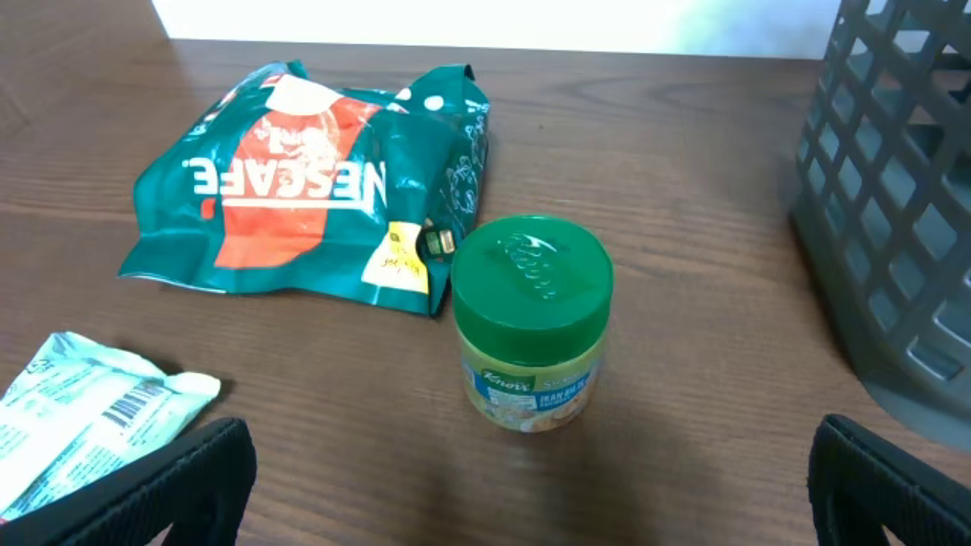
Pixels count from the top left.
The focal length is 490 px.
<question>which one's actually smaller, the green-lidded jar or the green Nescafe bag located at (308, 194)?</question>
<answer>green-lidded jar</answer>
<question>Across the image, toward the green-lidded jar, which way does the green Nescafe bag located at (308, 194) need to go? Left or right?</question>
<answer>right</answer>
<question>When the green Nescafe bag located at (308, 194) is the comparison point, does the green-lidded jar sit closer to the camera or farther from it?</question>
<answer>closer</answer>
